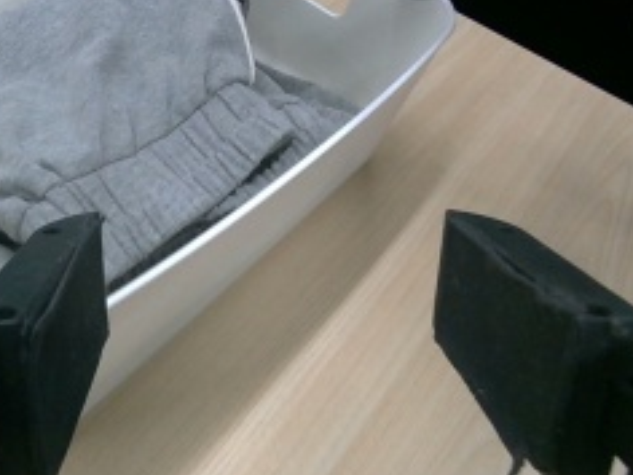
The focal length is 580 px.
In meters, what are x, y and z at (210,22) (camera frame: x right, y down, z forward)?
(-0.055, -0.111, 0.291)

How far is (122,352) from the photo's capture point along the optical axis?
0.19 meters

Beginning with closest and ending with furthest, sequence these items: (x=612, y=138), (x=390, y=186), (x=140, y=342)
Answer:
(x=140, y=342)
(x=390, y=186)
(x=612, y=138)

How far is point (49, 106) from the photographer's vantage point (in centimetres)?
25.1

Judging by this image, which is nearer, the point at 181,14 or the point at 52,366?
the point at 52,366

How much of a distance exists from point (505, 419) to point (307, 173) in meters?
0.13

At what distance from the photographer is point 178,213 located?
243 millimetres

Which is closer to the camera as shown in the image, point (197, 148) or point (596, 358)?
point (596, 358)

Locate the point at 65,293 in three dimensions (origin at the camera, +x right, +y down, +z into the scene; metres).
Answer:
(-0.034, 0.008, 0.076)

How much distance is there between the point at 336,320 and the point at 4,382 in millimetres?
216

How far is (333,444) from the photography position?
240 mm

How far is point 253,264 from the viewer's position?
0.908 feet

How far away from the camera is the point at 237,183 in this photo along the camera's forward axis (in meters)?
0.26

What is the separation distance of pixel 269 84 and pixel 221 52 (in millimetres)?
38

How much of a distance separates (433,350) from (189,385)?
0.381 ft

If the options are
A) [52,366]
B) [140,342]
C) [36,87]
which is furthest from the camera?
[36,87]

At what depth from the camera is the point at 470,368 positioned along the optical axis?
0.10 m

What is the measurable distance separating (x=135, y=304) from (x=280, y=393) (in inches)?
4.17

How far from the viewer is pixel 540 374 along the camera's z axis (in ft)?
0.26

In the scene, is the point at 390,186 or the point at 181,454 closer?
the point at 181,454

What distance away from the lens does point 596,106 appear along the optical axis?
17.34 inches

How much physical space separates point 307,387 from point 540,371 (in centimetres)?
18.0

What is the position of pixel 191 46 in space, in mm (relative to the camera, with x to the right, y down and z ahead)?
(-64, -97, 287)
